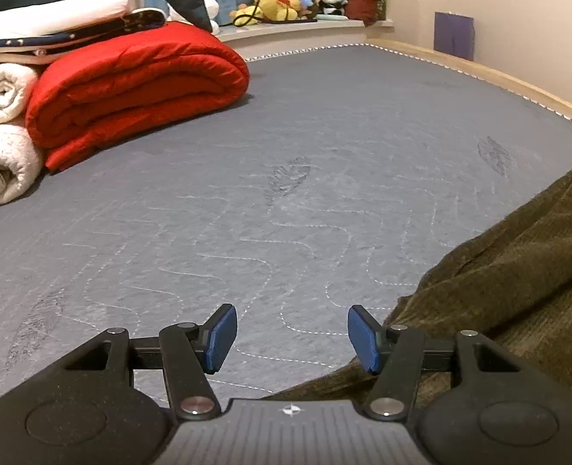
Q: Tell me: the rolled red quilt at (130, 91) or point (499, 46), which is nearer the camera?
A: the rolled red quilt at (130, 91)
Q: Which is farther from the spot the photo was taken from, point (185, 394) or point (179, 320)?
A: point (179, 320)
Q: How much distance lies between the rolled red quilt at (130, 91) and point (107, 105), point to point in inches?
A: 2.6 inches
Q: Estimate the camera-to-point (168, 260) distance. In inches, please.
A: 15.9 inches
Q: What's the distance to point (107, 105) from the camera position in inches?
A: 26.2 inches
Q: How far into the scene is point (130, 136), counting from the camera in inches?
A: 30.2 inches
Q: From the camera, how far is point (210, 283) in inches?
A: 14.6 inches
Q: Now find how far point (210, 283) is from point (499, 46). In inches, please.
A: 64.1 inches
